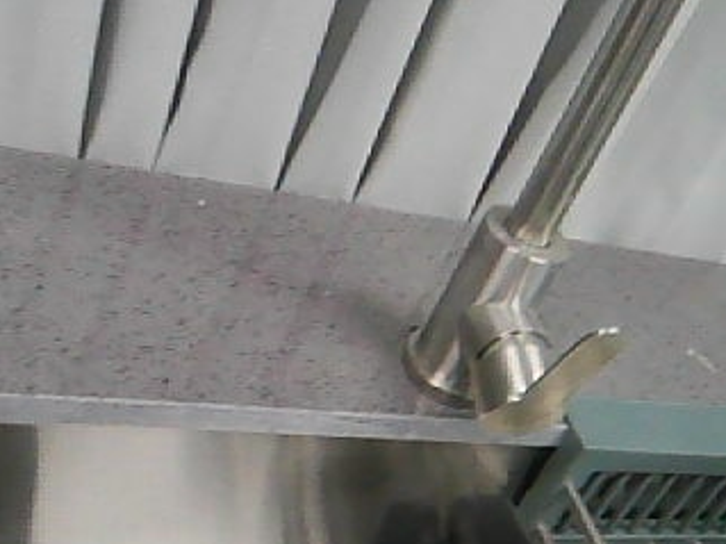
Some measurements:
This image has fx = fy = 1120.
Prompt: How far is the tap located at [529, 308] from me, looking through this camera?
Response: Depth: 51.3cm.

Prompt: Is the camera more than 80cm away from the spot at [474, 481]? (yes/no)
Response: no

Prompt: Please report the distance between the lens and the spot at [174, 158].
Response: Roughly 60.6cm from the viewpoint.

